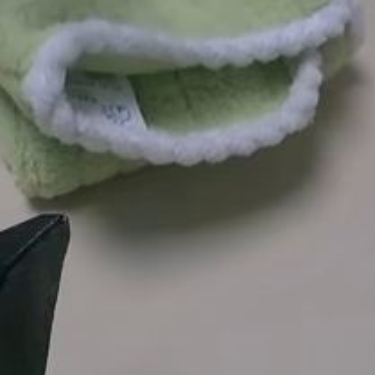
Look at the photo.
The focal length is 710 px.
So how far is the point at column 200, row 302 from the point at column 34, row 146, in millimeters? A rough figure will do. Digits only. 68
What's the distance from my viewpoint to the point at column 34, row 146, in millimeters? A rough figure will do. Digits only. 200
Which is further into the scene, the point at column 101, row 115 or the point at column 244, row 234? point at column 244, row 234
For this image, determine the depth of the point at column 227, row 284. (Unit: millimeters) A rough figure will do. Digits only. 219
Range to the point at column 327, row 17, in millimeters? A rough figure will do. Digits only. 207
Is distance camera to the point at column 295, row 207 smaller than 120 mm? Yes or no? no
